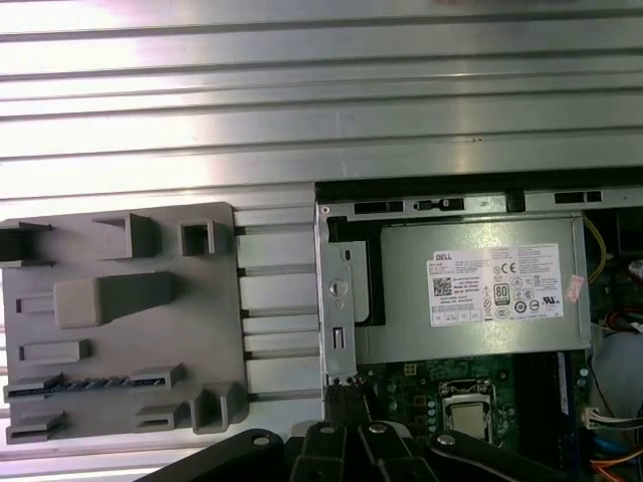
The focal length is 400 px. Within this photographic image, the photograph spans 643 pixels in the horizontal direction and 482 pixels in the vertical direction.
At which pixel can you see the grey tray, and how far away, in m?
(131, 331), 0.368 m

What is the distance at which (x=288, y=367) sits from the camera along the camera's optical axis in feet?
1.237

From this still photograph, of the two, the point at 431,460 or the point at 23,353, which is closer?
the point at 431,460

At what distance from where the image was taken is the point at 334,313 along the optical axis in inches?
8.29

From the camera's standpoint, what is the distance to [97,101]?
380 millimetres

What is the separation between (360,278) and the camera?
0.698ft

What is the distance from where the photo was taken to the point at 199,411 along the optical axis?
1.095 feet

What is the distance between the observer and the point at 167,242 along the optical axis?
37.1 centimetres

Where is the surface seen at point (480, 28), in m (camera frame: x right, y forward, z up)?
(0.159, 0.392, 0.217)

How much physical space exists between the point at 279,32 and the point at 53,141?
0.794 ft

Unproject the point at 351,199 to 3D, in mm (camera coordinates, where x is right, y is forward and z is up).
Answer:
(17, 215, 25)

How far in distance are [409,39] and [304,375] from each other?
0.341m

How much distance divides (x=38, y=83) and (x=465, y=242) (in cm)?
41.7

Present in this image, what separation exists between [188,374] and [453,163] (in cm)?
32.2

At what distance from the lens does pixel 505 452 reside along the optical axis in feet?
0.347

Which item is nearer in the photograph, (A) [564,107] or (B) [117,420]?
(B) [117,420]

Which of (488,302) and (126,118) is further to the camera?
(126,118)

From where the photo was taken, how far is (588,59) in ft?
1.289
